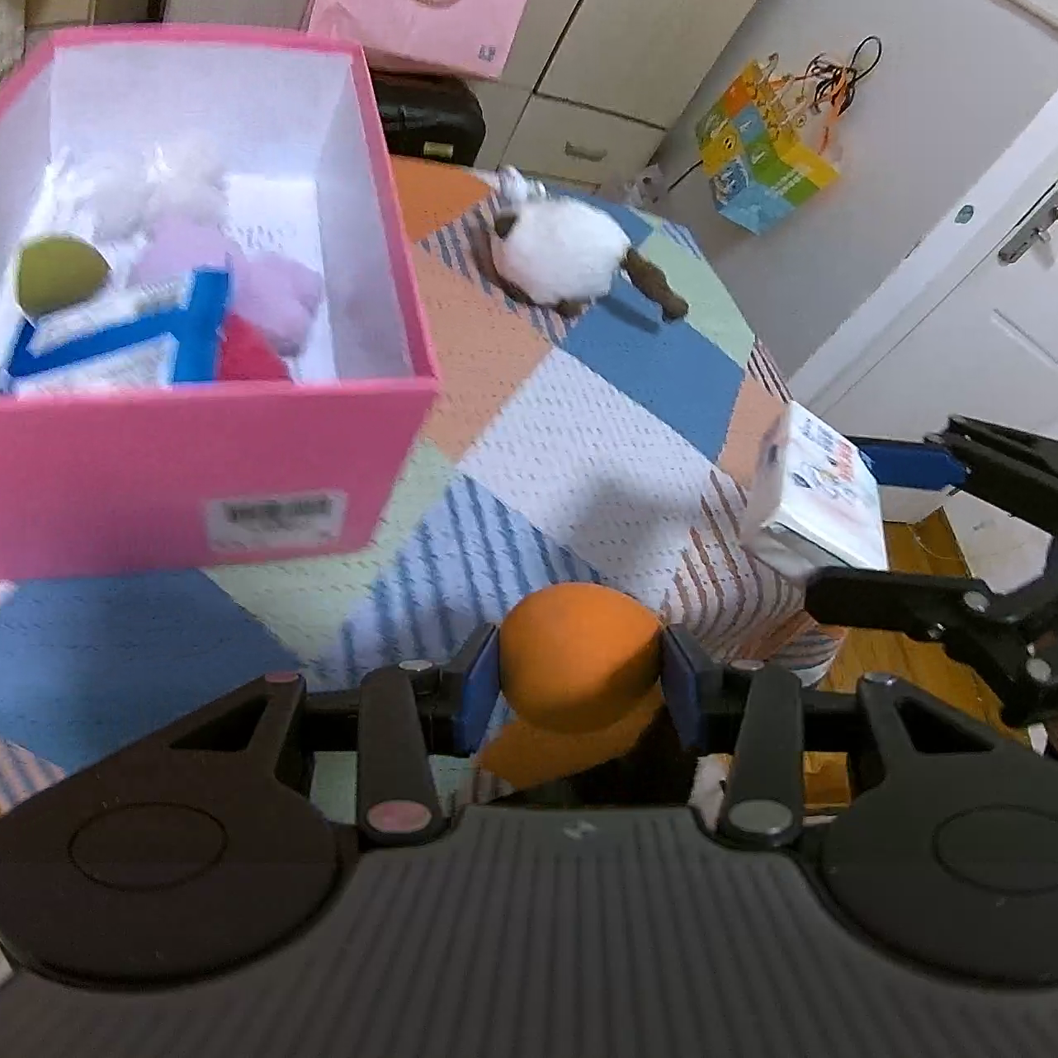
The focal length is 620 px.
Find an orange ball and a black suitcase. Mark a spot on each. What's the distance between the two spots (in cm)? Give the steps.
Orange ball: at (579, 649), depth ≈ 14.0 cm
Black suitcase: at (428, 113), depth ≈ 76.5 cm
Offset across the image ≈ 63.6 cm
Depth offset = 76.5 − 14.0 = 62.5 cm
Distance = √(offset across the image² + depth offset²) = √(63.6² + 62.5²) = 89.2 cm
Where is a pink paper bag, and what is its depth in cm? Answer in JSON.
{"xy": [410, 27], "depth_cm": 67.7}
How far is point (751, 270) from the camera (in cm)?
103.0
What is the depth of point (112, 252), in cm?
25.1
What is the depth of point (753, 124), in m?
0.854
